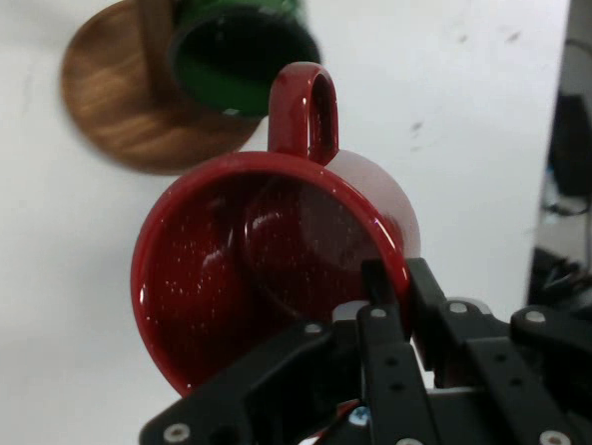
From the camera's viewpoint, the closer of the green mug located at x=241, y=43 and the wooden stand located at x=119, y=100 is the green mug.
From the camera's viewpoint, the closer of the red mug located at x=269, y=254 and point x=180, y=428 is point x=180, y=428.
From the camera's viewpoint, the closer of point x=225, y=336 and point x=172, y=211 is point x=172, y=211.
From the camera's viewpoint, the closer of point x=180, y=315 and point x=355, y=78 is point x=180, y=315.
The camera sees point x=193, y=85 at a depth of 0.365 m.
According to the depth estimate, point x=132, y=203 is 0.416 m from the camera.
